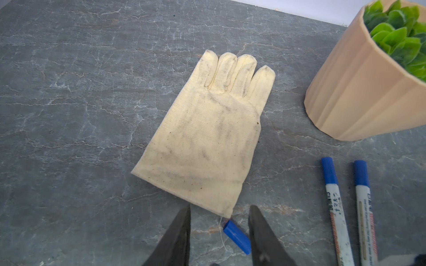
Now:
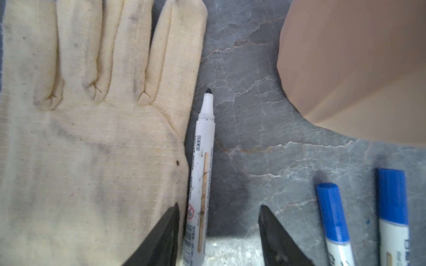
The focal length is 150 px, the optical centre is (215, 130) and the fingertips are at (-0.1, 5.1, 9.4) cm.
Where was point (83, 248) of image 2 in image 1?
[205, 147]
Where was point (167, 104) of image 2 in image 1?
[254, 102]
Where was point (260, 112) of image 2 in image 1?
[294, 119]
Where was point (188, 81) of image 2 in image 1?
[265, 96]
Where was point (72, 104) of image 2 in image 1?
[216, 90]
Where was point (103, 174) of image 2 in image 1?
[224, 118]
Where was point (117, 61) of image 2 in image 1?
[237, 81]
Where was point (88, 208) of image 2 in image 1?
[212, 131]
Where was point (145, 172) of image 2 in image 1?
[242, 123]
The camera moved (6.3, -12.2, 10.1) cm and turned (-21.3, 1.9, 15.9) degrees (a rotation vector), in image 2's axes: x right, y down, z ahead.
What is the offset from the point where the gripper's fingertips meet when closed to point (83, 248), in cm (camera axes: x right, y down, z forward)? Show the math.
In image 1: (205, 147)
Lens distortion: small
With the camera's turn undone = (205, 147) rotated by (21.3, -1.9, -15.9) degrees = (197, 94)
Shift in y = 94 − 248 = -154 px
Pixels from centre = 94 − 130 = -36 px
Depth = (focal length × move down − pixels from centre × move ahead) / shift = (150 × (-12.2) − (-36) × 10.1) / (-154) = (-1830 − (-363.6)) / (-154) = -1466.4 / (-154) = 9.5 cm
Right of the camera ≈ -8.5 cm
Down from the camera ≈ 7.0 cm
From the fingertips = (right, down, depth) − fingertips = (-8.5, 7.0, 9.5) − (-0.1, 5.1, 9.4) = (-8.4, 1.9, 0.1) cm
Between the fingers? no
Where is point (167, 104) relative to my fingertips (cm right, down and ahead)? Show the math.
In image 1: (254, 102)
Lens distortion: small
With the camera's turn undone = (254, 102) rotated by (21.3, -1.9, -15.9) degrees = (236, 27)
Shift in y = 27 − 104 = -77 px
Pixels from centre = 27 − 130 = -103 px
Depth = (focal length × move down − pixels from centre × move ahead) / shift = (150 × (-12.2) − (-103) × 10.1) / (-77) = (-1830 − (-1040.3)) / (-77) = -789.7 / (-77) = 10.3 cm
Right of the camera = (x − centre x) × depth / focal length = (167 − 215) × 10.3 / 150 = -3.3 cm
Down from the camera = (y − centre y) × depth / focal length = (104 − 130) × 10.3 / 150 = -1.8 cm
From the fingertips = (right, down, depth) − fingertips = (-3.3, -1.8, 10.3) − (-0.1, 5.1, 9.4) = (-3.2, -6.9, 0.9) cm
Between the fingers? no
